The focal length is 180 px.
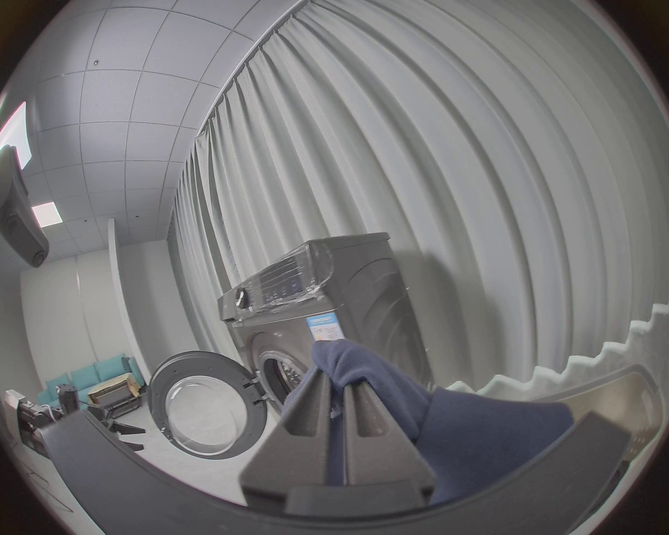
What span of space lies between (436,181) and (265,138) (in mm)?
1167

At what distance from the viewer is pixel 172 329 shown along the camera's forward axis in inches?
114.32

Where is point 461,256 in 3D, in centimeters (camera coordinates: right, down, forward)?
(48.3, -4.3, 62.1)

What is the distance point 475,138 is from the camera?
0.500 meters

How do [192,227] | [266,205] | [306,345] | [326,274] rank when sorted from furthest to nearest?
[192,227] → [266,205] → [306,345] → [326,274]

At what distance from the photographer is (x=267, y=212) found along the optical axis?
1179 millimetres

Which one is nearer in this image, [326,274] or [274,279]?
[326,274]

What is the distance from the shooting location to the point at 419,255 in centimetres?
72.7

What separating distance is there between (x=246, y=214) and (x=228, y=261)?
0.473m

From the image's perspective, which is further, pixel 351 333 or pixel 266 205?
pixel 266 205

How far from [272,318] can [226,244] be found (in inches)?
53.92

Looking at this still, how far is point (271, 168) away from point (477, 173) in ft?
3.762

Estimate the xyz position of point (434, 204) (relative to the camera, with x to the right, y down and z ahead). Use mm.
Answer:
(378, -240, 626)

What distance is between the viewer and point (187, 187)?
186.4cm

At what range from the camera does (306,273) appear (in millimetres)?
316

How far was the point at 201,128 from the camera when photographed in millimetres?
1553

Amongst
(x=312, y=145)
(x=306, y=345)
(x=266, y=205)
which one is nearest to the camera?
(x=306, y=345)

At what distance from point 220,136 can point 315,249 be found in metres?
1.958

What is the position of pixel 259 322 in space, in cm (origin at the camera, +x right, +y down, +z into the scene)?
(-20.1, 14.9, 46.4)

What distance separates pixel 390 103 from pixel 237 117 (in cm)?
137.0

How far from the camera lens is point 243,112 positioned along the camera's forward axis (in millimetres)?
1138

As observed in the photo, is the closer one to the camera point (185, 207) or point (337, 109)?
point (337, 109)

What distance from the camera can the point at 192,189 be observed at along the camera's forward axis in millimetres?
1714
